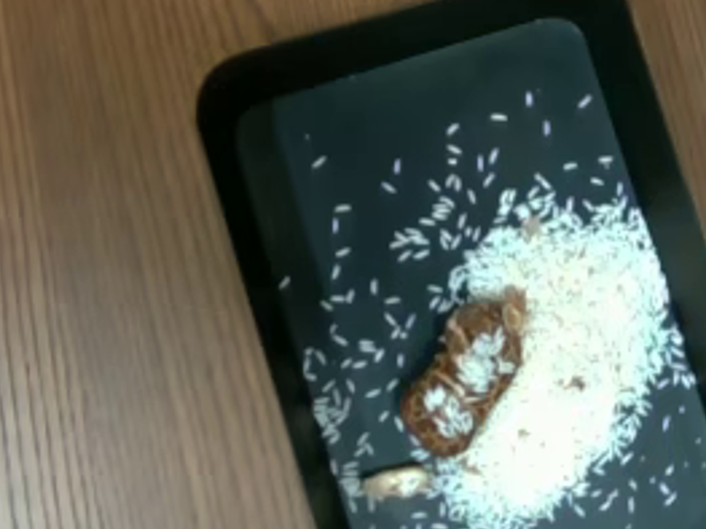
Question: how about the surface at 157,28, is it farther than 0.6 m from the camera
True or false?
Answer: False.

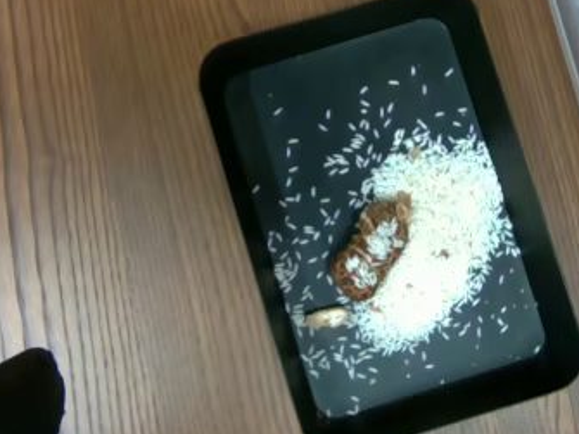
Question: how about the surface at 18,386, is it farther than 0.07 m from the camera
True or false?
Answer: True.

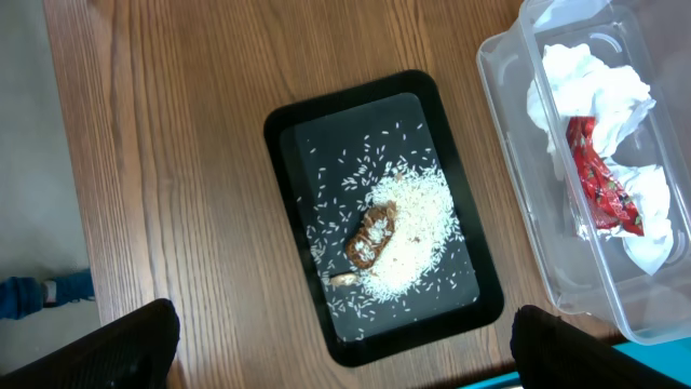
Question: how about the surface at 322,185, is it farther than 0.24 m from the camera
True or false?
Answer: True.

